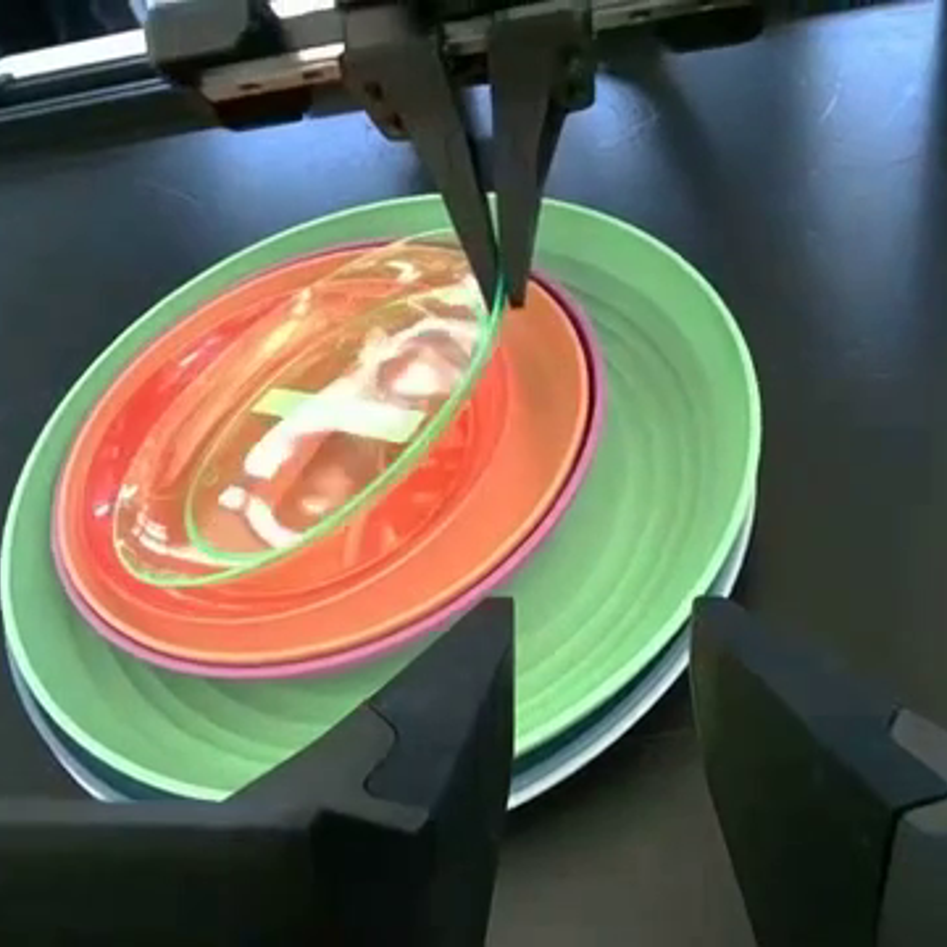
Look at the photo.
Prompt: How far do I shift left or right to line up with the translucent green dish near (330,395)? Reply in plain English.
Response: It comes to 8.1 cm to the left.

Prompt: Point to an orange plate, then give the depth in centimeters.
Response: (96,527), 28.6 cm

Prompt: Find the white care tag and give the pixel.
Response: I can't find the white care tag in this picture.

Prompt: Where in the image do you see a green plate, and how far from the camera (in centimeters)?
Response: (658,422), 28.8 cm

